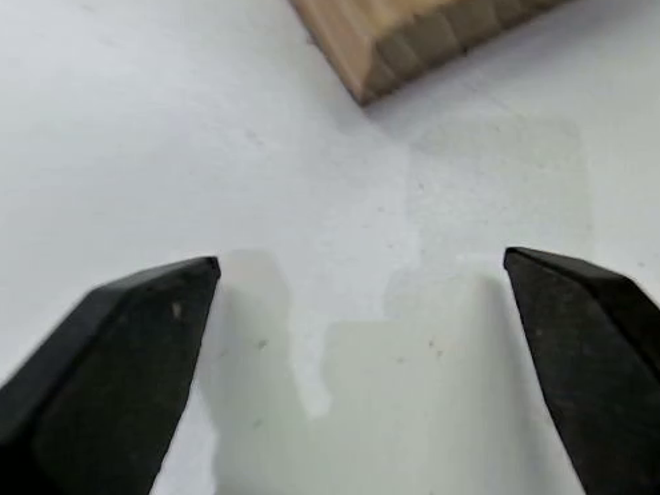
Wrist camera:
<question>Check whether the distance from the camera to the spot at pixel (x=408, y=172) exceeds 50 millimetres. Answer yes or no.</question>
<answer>yes</answer>
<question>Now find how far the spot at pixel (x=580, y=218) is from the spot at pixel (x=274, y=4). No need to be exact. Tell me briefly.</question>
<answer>Around 114 millimetres.</answer>
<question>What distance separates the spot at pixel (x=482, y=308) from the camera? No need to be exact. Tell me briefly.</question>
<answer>Looks like 109 millimetres.</answer>
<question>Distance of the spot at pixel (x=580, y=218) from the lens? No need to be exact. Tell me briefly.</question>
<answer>Its depth is about 115 millimetres.</answer>
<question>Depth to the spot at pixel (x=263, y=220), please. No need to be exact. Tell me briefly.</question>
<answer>It's roughly 114 millimetres from the lens.</answer>
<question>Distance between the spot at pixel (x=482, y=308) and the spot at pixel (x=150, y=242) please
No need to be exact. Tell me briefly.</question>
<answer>About 93 millimetres, straight-line.</answer>
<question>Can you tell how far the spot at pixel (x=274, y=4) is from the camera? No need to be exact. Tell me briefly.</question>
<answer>It's 129 millimetres away.</answer>
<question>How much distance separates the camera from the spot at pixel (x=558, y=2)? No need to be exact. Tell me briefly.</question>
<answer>Maybe 127 millimetres.</answer>
